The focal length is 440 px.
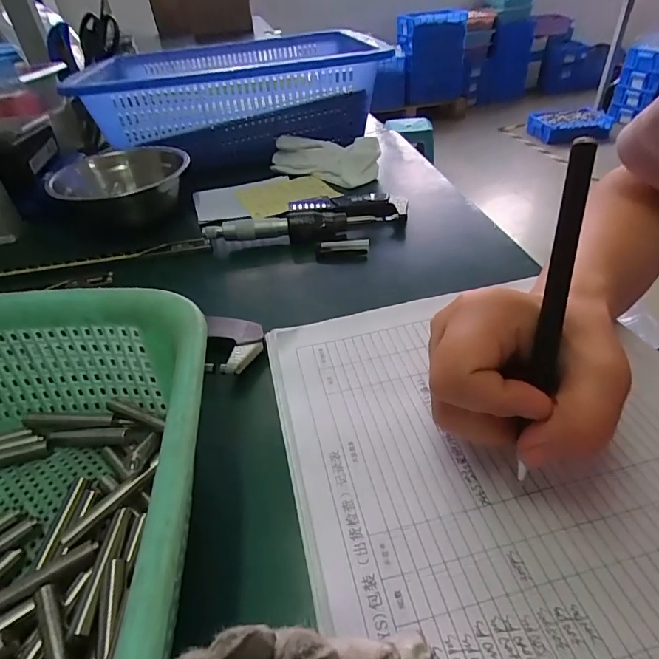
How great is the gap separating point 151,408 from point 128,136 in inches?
14.00

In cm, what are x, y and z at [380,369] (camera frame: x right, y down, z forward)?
(3.0, 2.3, 25.5)

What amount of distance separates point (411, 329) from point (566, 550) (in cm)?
14.3

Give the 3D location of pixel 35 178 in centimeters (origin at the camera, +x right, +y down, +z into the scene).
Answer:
(-28.2, -14.5, 41.8)

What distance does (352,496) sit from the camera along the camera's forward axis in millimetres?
196

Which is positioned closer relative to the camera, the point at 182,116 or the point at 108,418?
the point at 108,418

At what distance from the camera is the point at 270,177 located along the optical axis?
48.4 cm

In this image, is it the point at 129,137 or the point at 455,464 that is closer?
the point at 455,464

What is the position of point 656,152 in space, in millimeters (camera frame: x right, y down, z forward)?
(184, -100, 246)

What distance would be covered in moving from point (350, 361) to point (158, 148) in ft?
1.103

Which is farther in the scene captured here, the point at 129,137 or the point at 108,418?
the point at 129,137

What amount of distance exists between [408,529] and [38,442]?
18.3 centimetres

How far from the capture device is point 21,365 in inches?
8.62

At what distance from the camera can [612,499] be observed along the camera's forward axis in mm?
186

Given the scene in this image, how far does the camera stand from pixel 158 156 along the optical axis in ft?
1.457

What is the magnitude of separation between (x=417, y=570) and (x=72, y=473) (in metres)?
0.162

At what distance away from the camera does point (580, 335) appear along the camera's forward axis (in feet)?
0.577

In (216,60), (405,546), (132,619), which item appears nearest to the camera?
(132,619)

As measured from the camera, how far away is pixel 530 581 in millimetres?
165

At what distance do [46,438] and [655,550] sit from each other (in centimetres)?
27.7

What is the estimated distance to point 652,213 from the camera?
281 millimetres

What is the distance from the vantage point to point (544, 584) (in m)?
0.164

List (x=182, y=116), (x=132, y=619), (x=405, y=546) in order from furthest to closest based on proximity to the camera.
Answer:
(x=182, y=116)
(x=405, y=546)
(x=132, y=619)
